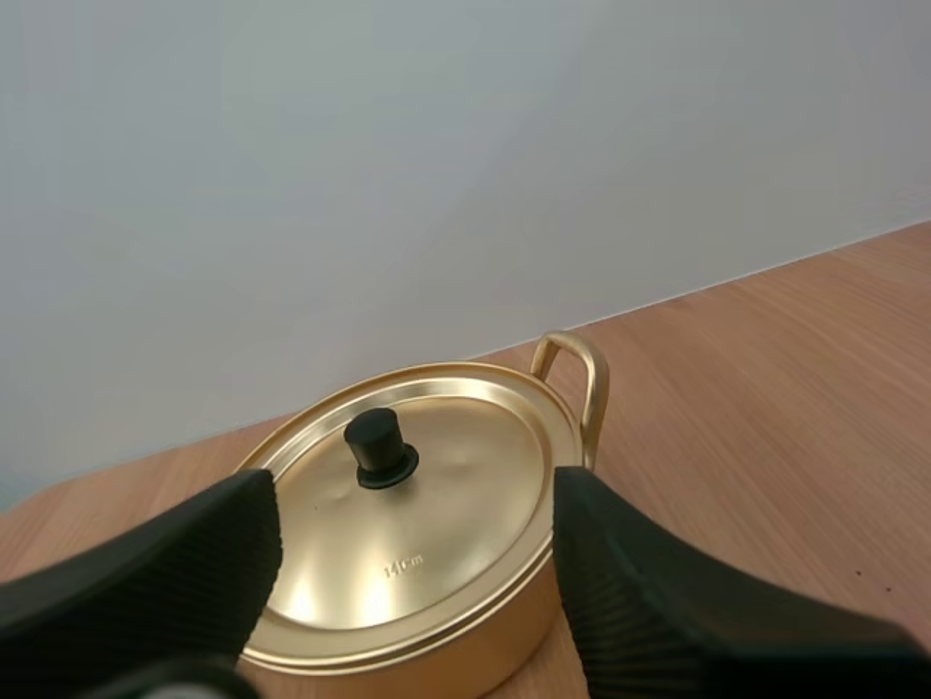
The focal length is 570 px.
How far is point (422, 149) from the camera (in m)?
0.37
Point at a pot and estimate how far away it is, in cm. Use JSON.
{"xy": [489, 661], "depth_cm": 20.2}
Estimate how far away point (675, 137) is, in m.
0.39
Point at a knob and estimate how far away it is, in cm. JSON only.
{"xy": [380, 449], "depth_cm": 22.8}
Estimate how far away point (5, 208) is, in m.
0.35
